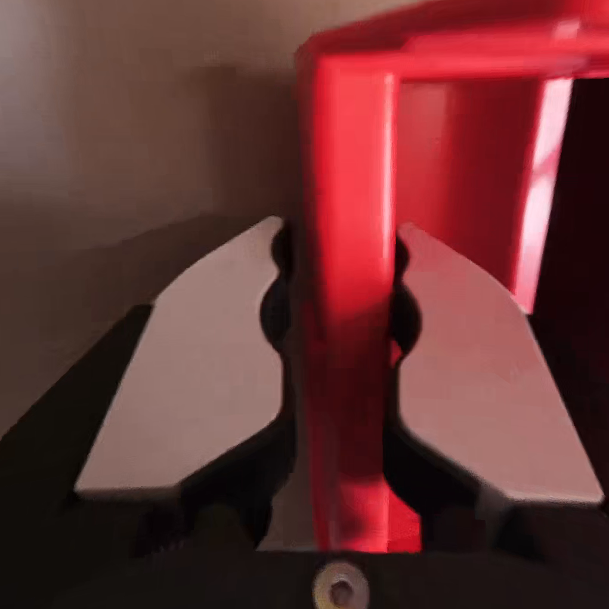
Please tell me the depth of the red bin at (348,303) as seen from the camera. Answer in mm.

96 mm.

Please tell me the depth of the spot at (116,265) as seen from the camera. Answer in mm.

146 mm.

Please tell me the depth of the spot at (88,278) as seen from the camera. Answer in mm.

147 mm.

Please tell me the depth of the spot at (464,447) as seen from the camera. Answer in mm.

69 mm.

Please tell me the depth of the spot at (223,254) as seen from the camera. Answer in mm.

110 mm.

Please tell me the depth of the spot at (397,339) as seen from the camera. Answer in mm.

106 mm.

